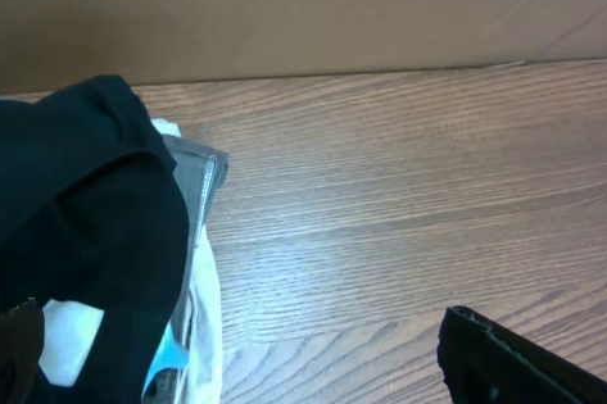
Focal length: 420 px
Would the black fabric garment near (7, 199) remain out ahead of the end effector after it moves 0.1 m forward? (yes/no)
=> no
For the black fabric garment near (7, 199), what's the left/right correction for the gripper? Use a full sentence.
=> The off-center distance of the black fabric garment near (7, 199) from the gripper centerline is 90 mm left.
